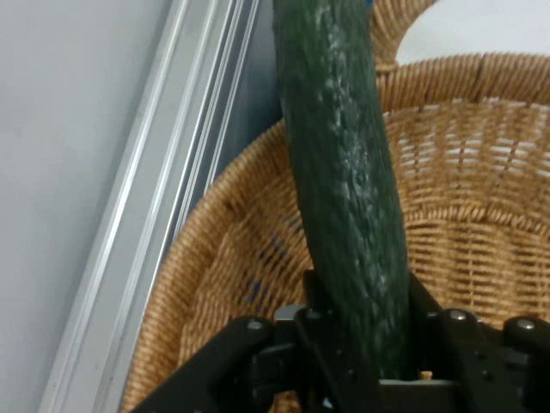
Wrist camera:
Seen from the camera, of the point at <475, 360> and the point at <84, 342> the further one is the point at <84, 342>.
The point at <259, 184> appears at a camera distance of 24.4 cm.
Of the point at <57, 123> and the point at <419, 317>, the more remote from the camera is the point at <57, 123>.
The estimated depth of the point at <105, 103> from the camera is 38.1 cm.
